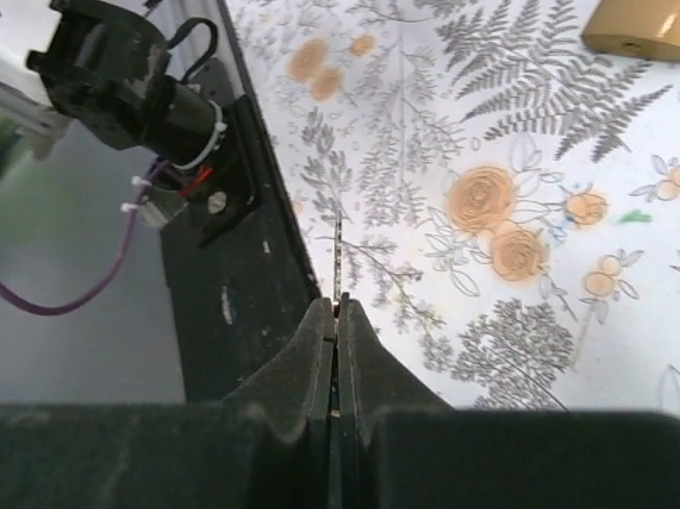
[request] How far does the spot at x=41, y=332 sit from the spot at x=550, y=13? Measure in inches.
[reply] 21.4
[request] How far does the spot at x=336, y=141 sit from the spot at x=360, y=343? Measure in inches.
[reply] 11.6
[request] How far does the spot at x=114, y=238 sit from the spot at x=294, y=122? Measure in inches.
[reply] 9.2
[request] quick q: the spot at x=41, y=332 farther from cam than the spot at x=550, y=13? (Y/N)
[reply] Y
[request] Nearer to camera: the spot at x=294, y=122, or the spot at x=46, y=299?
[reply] spot at x=294, y=122
